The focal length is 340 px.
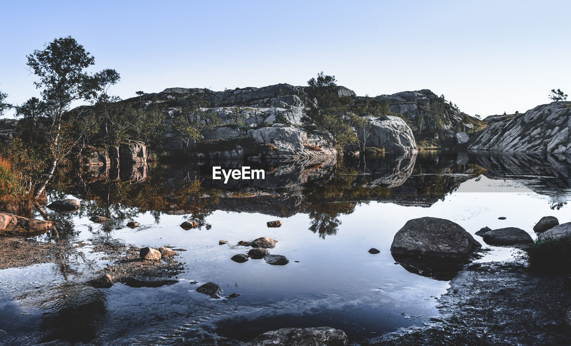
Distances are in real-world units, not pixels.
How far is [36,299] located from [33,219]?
941 cm

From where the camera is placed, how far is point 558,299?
862cm

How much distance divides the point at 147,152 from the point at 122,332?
78.1m

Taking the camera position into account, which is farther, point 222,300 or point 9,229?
point 9,229

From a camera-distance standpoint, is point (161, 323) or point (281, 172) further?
point (281, 172)

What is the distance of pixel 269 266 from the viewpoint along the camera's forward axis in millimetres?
11820

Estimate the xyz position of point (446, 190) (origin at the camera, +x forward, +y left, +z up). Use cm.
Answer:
(2828, -1341, -145)

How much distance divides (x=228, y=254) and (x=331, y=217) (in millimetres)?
7647

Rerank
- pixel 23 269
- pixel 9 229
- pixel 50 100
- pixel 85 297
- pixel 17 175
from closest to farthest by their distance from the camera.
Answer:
pixel 85 297 < pixel 23 269 < pixel 9 229 < pixel 17 175 < pixel 50 100

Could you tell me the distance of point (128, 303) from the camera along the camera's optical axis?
8.90 m

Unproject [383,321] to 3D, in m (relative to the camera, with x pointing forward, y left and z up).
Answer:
(8.12, -2.34, -3.56)

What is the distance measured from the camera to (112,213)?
1997 centimetres

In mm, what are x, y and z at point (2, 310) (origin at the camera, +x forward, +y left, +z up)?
(8422, 6999, -3403)

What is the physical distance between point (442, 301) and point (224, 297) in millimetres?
5885

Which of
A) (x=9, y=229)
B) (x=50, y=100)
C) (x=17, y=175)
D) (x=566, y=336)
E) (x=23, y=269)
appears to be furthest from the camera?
(x=50, y=100)

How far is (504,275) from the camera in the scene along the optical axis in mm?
10625

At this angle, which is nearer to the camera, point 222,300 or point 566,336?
point 566,336

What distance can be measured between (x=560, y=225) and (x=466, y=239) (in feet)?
11.3

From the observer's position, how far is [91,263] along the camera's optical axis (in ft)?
38.7

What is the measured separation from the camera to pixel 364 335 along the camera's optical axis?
7570 millimetres

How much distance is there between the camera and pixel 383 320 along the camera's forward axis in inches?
322

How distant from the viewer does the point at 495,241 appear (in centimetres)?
1403

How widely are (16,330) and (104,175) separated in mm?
39715
